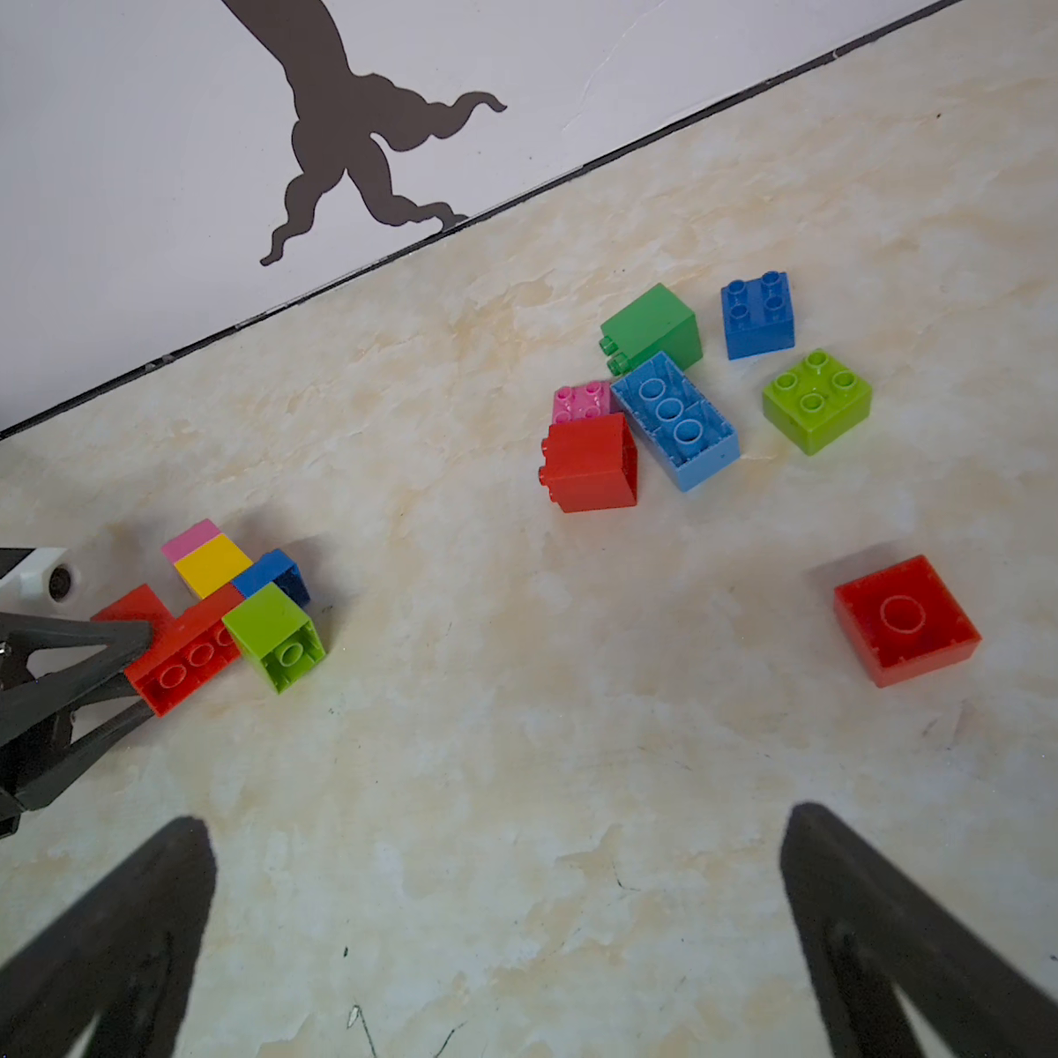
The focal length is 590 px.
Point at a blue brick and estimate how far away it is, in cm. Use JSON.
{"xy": [681, 424], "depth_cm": 28.3}
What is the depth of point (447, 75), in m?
0.442
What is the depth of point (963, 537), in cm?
23.1
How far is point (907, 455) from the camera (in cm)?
25.5
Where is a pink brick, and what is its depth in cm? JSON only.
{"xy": [581, 402], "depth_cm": 32.0}
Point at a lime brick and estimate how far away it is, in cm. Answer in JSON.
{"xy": [815, 398], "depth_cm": 26.0}
